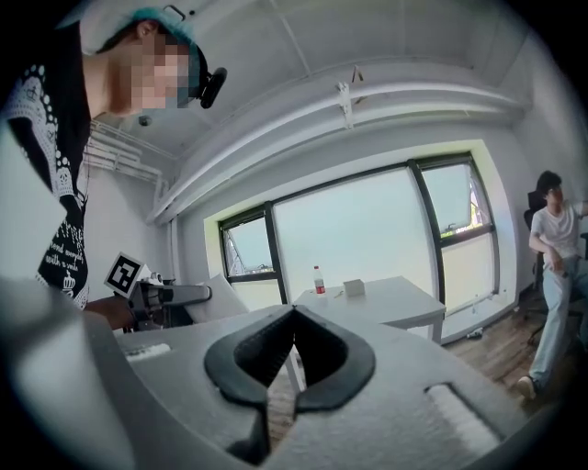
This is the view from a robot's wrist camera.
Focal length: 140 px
- Can you see the container?
- Yes.
- Depth reading at pixel (384, 285)? In centimetres, please.
- ~81.2cm.
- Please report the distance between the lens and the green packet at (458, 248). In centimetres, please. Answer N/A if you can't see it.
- N/A
- Is the separation between pixel (338, 277) and the camera under 70cm?
- No.
